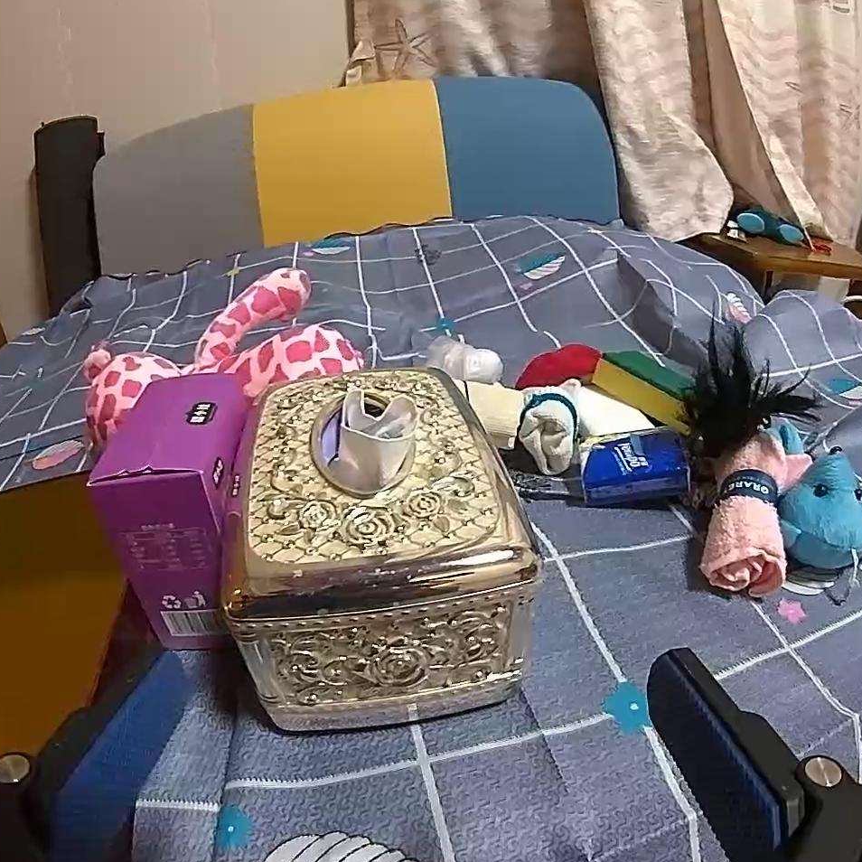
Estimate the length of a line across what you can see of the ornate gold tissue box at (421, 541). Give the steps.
Real size ≈ 11.4 cm
Opposite edges: (225, 568), (528, 527)
Size in the image = sqrt((528 - 225)^2 + (568 - 527)^2) = 306 px
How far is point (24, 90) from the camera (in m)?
0.880
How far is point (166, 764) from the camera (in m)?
0.230
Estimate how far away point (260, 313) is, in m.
0.390
